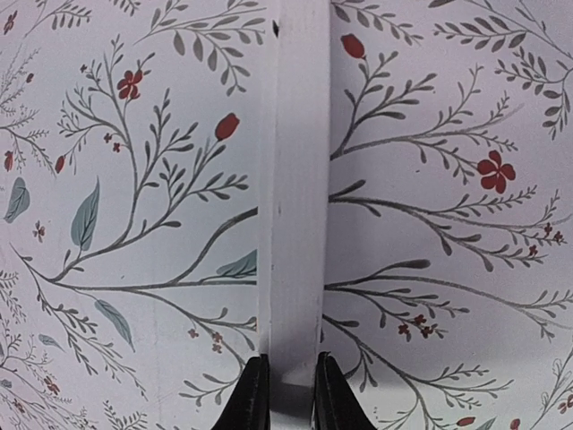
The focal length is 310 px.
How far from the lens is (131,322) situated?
4.39 inches

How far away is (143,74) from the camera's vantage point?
0.101m

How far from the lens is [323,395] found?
7.0 centimetres

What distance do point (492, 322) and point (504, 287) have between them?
1.4cm

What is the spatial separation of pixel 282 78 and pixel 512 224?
91 mm

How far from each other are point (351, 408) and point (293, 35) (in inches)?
4.23

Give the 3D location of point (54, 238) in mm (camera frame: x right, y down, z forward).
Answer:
(-111, 12, 115)

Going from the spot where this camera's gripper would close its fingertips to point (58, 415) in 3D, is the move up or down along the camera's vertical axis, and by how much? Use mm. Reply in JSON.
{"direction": "down", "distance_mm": 83}

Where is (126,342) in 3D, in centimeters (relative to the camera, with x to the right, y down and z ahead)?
(-7.1, 5.7, 11.3)

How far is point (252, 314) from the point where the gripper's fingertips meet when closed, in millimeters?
24

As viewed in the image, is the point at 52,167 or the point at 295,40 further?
the point at 52,167

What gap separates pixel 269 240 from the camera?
9.9cm

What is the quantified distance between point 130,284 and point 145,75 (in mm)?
82

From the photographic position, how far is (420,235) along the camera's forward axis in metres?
0.092

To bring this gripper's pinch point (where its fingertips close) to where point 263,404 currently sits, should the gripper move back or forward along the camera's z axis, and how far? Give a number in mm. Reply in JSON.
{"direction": "back", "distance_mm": 27}

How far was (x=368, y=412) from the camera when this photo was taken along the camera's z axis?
0.100 meters

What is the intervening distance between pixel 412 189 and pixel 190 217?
0.075m

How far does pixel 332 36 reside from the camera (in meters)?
0.090

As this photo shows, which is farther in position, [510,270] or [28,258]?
[28,258]

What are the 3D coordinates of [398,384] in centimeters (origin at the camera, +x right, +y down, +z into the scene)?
(4.1, 6.4, 9.7)

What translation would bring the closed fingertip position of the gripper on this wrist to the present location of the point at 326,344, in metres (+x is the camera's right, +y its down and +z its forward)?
(0.012, -0.007, 0.006)

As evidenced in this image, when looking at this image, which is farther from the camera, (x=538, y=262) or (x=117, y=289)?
(x=117, y=289)

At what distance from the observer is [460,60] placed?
84 millimetres

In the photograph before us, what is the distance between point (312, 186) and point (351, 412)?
0.063m

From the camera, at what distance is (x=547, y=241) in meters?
0.084
